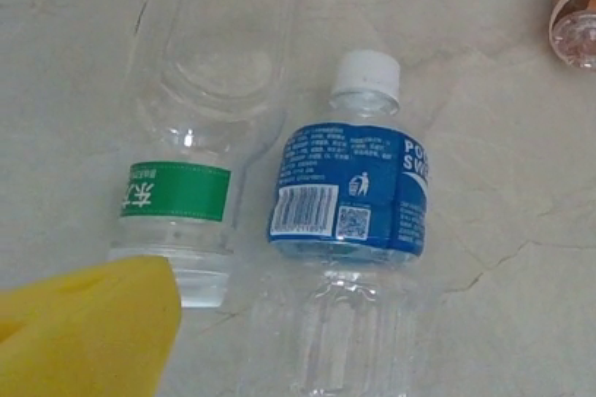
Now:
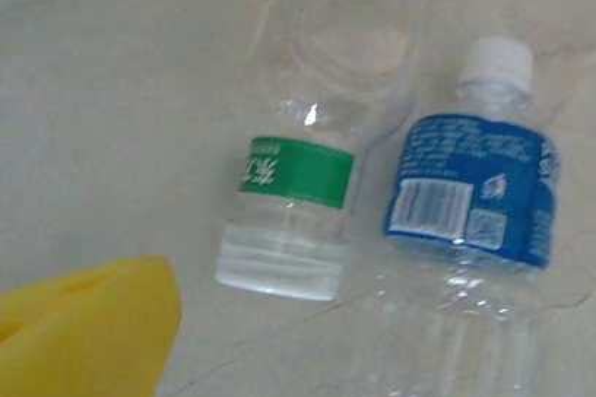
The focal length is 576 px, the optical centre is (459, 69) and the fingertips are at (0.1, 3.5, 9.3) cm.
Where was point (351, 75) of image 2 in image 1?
[219, 97]
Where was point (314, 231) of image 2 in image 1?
[197, 244]
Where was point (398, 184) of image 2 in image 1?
[277, 193]
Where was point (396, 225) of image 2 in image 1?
[275, 230]
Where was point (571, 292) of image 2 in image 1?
[463, 276]
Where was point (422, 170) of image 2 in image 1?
[295, 177]
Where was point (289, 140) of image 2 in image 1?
[165, 163]
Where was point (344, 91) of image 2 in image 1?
[214, 113]
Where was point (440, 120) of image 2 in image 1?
[309, 130]
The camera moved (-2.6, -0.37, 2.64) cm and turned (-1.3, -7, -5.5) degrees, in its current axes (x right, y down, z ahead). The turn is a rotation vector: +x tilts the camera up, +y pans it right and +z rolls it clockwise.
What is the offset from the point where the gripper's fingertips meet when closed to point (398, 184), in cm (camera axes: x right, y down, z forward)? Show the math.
Same point in image 1: (277, 193)
Lens distortion: small
Corrected for the turn = (277, 193) rotated by (1.3, 7, 5.5) degrees = (342, 162)
Disparity in x = 342 - 398 = -56 px
Pixels from centre = 342 - 459 = -117 px
Depth = (focal length × move right - pixels from centre × move ahead) / disparity = (576 × (-2.6) - (-117) × 2.64) / (-56) = (-1497.6 - (-308.88)) / (-56) = -1188.72 / (-56) = 21.2 cm
Right of the camera = (x - centre x) × depth / focal length = (398 - 459) × 21.2 / 576 = -2.2 cm
Down from the camera = (y - centre y) × depth / focal length = (184 - 69) × 21.2 / 576 = 4.2 cm
Offset = (right, down, depth) - fingertips = (-2.2, 4.2, 21.2) - (0.1, 3.5, 9.3) = (-2.3, 0.7, 11.9) cm
Would the fingertips close on that exact spot? no
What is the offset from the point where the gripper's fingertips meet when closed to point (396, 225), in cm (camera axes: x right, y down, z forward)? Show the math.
Same point in image 1: (275, 230)
Lens distortion: small
Corrected for the turn = (275, 230) rotated by (1.3, 7, 5.5) degrees = (337, 197)
Disparity in x = 337 - 396 = -59 px
Pixels from centre = 337 - 459 = -122 px
Depth = (focal length × move right - pixels from centre × move ahead) / disparity = (576 × (-2.6) - (-122) × 2.64) / (-59) = (-1497.6 - (-322.08)) / (-59) = -1175.52 / (-59) = 19.9 cm
Right of the camera = (x - centre x) × depth / focal length = (396 - 459) × 19.9 / 576 = -2.2 cm
Down from the camera = (y - centre y) × depth / focal length = (225 - 69) × 19.9 / 576 = 5.4 cm
Offset = (right, down, depth) - fingertips = (-2.2, 5.4, 19.9) - (0.1, 3.5, 9.3) = (-2.3, 1.9, 10.6) cm
Would the fingertips close on that exact spot? no
